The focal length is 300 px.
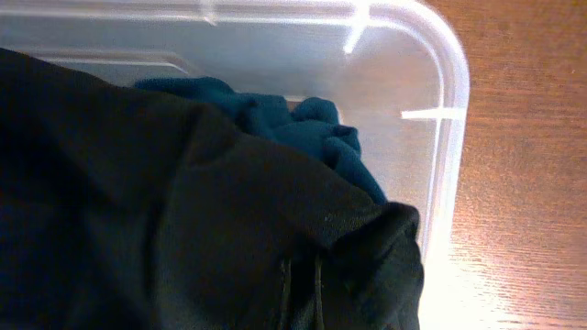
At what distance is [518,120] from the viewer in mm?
218

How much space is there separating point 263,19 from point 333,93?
71 mm

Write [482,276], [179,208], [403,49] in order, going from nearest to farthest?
[179,208]
[403,49]
[482,276]

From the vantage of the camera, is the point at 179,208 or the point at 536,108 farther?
the point at 536,108

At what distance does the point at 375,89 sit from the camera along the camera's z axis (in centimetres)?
21.7

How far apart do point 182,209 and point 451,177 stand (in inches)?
7.56

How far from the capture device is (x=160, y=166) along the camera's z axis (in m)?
0.137

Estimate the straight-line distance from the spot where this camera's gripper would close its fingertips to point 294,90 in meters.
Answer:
0.155

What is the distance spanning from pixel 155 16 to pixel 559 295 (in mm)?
373

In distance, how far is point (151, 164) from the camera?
139mm

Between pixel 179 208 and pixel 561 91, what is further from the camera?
pixel 561 91

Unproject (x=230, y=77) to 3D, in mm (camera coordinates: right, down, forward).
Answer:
(-45, -65, 222)

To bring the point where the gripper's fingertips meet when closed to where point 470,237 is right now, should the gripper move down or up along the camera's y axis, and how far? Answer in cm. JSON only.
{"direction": "down", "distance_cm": 2.3}

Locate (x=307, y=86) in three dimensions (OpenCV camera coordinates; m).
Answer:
(0.012, -0.057, 0.219)

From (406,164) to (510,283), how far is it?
12.8 centimetres

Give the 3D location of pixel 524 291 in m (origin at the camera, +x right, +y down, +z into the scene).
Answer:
(0.185, 0.101, 0.234)

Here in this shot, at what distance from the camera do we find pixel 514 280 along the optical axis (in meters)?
0.233

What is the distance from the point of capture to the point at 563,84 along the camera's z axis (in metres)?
0.215

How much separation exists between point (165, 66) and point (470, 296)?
298 mm

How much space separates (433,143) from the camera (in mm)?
221

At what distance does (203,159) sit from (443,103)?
0.178 meters

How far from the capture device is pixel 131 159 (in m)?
0.141

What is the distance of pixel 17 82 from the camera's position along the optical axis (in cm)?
14.6

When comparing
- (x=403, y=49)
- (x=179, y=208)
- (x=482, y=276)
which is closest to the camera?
(x=179, y=208)

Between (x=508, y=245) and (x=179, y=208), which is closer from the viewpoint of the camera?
(x=179, y=208)

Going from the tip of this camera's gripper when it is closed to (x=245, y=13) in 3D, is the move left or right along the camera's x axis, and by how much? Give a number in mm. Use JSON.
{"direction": "left", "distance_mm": 32}

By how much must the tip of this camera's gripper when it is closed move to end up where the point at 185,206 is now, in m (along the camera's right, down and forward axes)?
(-0.047, -0.016, 0.038)
